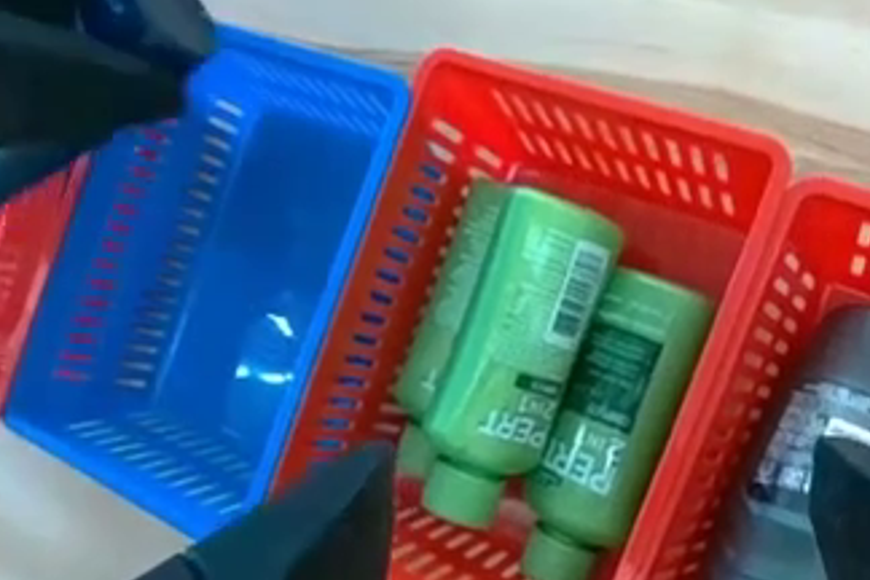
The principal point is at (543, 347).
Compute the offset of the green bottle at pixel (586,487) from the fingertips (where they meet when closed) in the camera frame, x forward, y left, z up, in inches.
(5.8, -0.1, -0.9)
